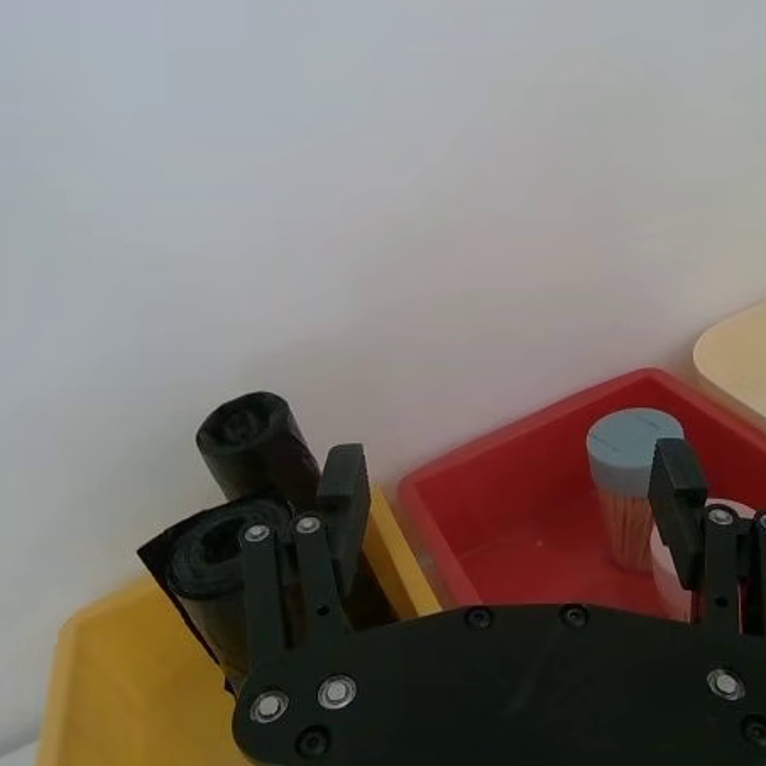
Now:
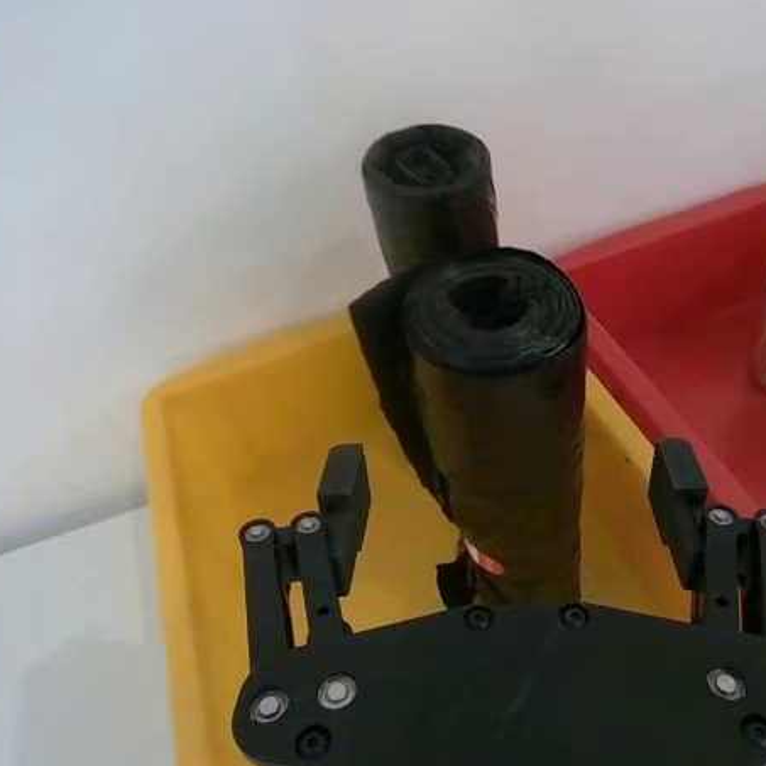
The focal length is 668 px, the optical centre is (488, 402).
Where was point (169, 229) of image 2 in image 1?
[80, 484]
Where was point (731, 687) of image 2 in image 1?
on the gripper
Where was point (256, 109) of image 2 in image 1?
[140, 391]
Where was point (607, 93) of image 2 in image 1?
[428, 340]
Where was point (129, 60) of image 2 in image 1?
[39, 372]
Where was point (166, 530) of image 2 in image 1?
[49, 743]
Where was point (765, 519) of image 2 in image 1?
on the gripper
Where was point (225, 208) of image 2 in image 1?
[124, 464]
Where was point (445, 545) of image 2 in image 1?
hidden
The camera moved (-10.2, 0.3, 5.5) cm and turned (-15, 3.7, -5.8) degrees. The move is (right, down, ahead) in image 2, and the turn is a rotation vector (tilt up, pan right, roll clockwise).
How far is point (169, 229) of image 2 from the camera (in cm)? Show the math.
Match in image 1: (80, 484)
Lens distortion: small
Without the rotation = (80, 484) rotated by (15, -3.7, 5.8) degrees = (16, 262)
Disparity in x = 16 - 169 = -153 px
Pixels from centre = 16 - 488 = -472 px
Depth = (focal length · move right - pixels from centre · move ahead) / disparity = (668 · (-10.2) - (-472) · 5.5) / (-153) = (-6813.6 - (-2596)) / (-153) = -4217.6 / (-153) = 27.6 cm
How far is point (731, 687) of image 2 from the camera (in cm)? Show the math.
Match in image 1: it moves with the camera, so can't triangulate
Estimated depth ≈ 10.4 cm
